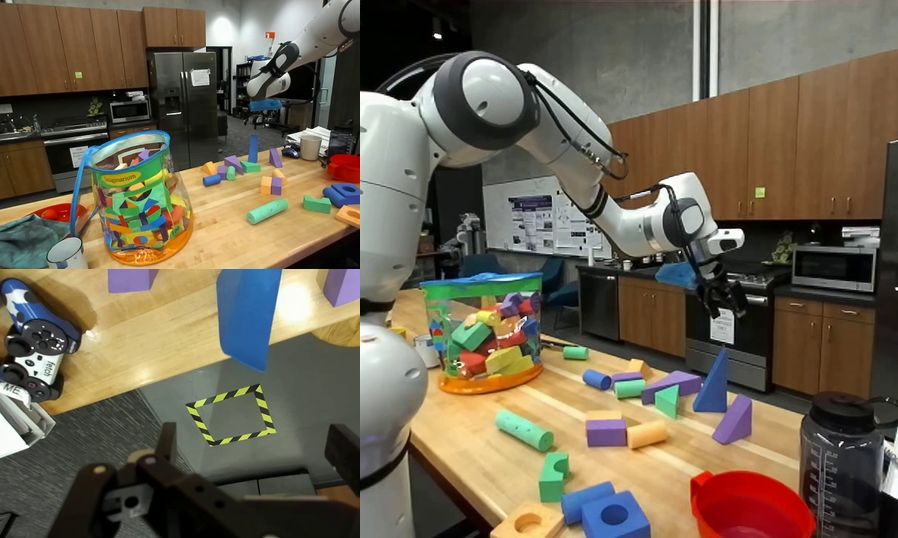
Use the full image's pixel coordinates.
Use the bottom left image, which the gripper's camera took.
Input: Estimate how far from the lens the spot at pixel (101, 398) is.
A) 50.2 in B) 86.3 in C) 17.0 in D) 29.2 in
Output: C) 17.0 in
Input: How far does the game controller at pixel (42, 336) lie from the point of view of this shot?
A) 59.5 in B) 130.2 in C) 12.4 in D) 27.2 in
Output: C) 12.4 in
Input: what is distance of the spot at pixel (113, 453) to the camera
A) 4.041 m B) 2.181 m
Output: B) 2.181 m
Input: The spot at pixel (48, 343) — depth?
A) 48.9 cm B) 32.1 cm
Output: B) 32.1 cm
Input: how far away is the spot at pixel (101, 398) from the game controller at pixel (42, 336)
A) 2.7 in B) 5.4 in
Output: B) 5.4 in
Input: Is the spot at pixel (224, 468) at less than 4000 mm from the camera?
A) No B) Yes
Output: B) Yes
